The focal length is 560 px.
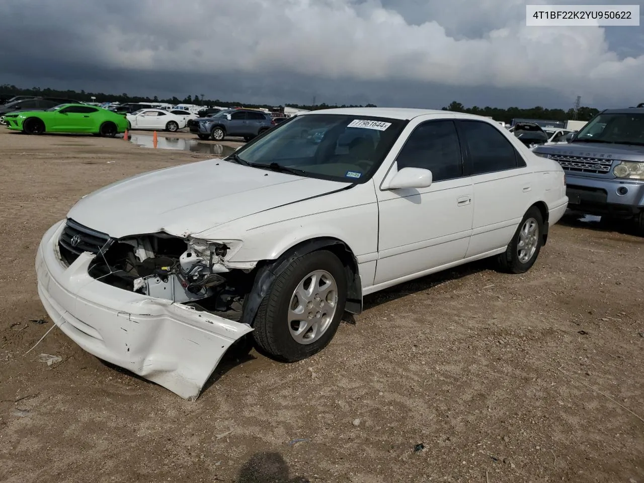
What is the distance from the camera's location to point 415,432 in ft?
9.87

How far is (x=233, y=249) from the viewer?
3203mm

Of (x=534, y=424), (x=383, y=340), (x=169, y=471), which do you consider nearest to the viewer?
(x=169, y=471)

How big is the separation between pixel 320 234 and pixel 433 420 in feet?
4.27

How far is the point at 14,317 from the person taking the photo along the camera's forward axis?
163 inches

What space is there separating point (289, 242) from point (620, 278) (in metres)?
4.47

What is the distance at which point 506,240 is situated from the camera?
5492 millimetres

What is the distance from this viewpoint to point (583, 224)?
9430mm

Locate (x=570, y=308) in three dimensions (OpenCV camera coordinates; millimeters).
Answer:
(2285, 617, 5098)

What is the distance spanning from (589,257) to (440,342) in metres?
3.83

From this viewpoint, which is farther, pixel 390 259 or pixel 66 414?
pixel 390 259

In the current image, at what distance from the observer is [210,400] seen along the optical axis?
10.5 ft

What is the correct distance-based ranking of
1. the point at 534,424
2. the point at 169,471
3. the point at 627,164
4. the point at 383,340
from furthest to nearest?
the point at 627,164, the point at 383,340, the point at 534,424, the point at 169,471

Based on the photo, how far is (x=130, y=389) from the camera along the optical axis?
329 cm

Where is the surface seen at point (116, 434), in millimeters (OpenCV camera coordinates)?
(-1058, 998, 2865)

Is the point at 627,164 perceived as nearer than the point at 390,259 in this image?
No

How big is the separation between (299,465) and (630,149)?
26.0 ft

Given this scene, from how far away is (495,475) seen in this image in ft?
8.87

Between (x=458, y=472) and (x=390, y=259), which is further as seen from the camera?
(x=390, y=259)

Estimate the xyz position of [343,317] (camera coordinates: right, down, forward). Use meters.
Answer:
(0.17, 0.62, 4.49)

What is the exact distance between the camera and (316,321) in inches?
146

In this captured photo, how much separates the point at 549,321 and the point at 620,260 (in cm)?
290

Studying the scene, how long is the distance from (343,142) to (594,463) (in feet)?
9.11
